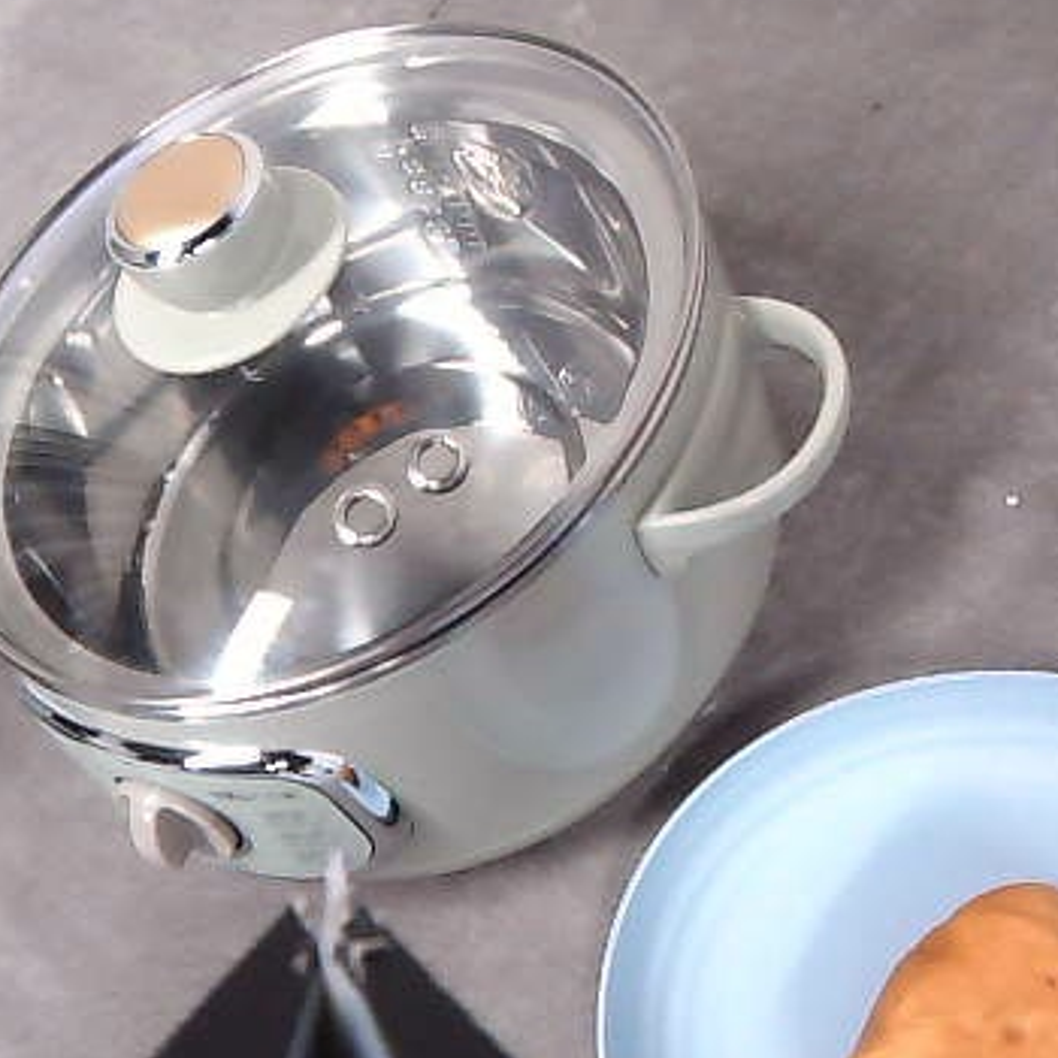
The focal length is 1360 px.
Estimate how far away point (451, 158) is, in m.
0.436
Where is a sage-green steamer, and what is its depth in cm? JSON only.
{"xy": [609, 681], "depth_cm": 36.4}
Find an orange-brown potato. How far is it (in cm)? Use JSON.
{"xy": [999, 1050], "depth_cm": 30.6}
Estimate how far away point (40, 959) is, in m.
0.486
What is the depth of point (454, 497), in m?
0.477
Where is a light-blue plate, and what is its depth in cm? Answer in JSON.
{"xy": [790, 863], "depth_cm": 38.9}
